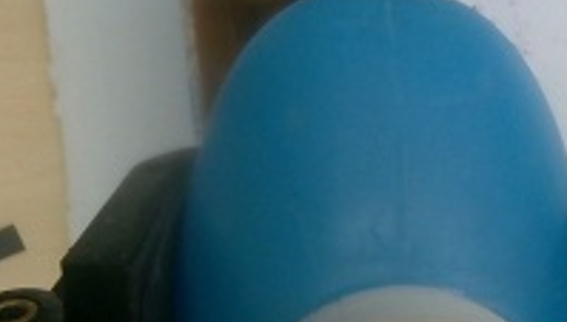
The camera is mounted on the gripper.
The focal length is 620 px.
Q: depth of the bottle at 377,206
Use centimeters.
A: 7.3
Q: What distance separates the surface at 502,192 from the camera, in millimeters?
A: 77
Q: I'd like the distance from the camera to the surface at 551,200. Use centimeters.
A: 8.1
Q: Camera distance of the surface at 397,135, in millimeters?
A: 77
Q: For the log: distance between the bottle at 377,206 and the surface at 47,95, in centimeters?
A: 40.9
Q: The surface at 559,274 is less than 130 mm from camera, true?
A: yes
